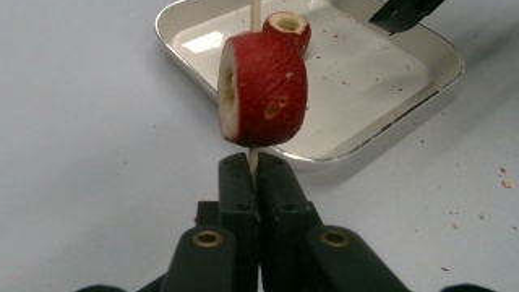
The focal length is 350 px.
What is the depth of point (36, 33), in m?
0.23
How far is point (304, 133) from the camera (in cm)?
19.0
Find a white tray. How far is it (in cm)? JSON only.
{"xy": [377, 72], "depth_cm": 22.2}
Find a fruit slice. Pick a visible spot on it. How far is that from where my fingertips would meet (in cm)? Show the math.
Where the fingertips would meet: at (244, 185), depth ≈ 11.4 cm
Fruit slice: at (263, 73), depth ≈ 6.9 cm
Forward = object depth - fingertip depth = 6.9 - 11.4 = -4.5 cm
Right of the fingertips ≈ 0.0 cm
Down from the fingertips ≈ -2.5 cm
Distance = sqrt(forward^2 + right^2 + down^2) = sqrt((-4.5)^2 + 0.0^2 + (-2.5)^2) = 5.1 cm
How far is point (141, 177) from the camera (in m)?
0.17
